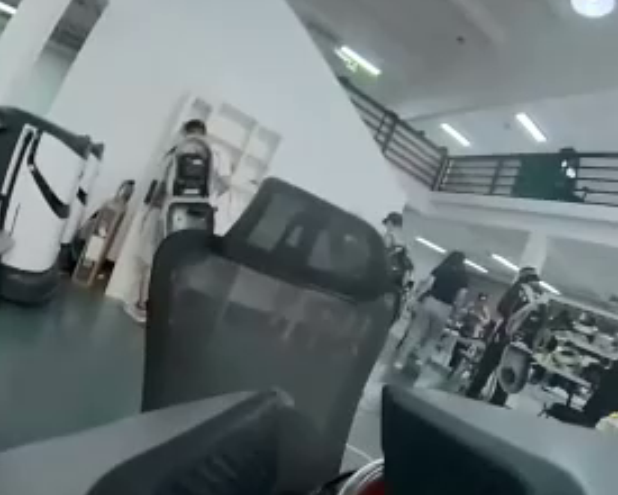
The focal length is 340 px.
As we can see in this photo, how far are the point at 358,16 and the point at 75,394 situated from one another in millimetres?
8428

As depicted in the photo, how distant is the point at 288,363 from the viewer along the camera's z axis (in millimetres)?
656

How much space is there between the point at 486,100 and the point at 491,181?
6.663ft

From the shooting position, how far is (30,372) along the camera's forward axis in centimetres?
143.3

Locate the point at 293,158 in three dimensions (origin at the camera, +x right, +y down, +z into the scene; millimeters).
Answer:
(-179, -981, 3679)

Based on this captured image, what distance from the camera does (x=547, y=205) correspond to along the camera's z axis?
433.8 cm

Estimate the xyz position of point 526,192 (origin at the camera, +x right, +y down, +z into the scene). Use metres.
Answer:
(3.758, -0.910, 5.194)

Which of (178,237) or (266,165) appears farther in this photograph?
(266,165)

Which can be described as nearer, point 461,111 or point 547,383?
point 547,383

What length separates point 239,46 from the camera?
10.690ft

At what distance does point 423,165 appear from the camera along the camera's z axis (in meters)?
6.738

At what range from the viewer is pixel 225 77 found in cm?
325.5

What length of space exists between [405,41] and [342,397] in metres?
8.417

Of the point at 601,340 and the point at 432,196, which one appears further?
the point at 432,196

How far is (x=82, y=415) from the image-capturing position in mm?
1403

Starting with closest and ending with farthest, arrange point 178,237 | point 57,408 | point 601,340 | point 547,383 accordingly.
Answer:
point 178,237 → point 57,408 → point 601,340 → point 547,383

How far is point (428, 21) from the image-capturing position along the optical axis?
621.8 centimetres

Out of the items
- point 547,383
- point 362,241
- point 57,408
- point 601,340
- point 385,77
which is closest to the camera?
point 362,241

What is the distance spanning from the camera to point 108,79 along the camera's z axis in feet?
9.348

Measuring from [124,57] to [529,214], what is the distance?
5689mm

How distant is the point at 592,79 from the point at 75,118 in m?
7.879

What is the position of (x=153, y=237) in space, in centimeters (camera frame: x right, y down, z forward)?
(-137.2, -7.7, 289.2)

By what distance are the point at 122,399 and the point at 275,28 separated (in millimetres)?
3755
